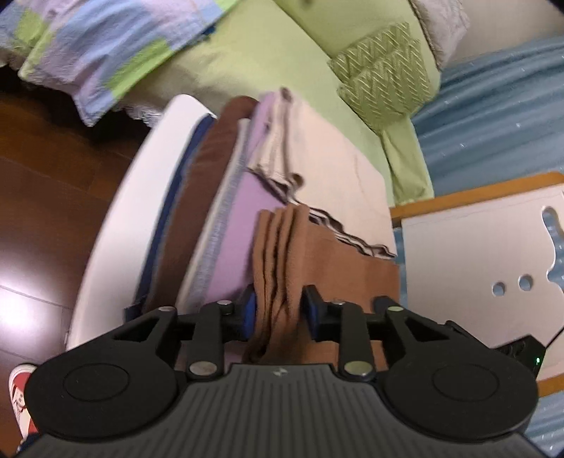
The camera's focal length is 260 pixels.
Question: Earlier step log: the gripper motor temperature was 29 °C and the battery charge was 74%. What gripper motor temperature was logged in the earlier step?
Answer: The logged gripper motor temperature was 29 °C.

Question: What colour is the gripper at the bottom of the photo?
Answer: Black

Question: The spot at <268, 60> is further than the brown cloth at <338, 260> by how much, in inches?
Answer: Something like 13.6 inches.

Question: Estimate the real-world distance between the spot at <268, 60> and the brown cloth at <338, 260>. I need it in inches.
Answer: ~21.8 inches

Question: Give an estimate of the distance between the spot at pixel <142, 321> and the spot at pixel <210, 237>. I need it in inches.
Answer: Somewhere around 3.6 inches.

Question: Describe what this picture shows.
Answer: A black gripper is at a brown cloth lying beside other folded fabrics in white, blue, grey and purple, with a dark floor to the left and green fabric behind.

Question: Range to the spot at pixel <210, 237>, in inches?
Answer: The camera is 6.6 inches from the spot at pixel <210, 237>.

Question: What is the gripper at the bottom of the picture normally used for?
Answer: Grasping and holding objects

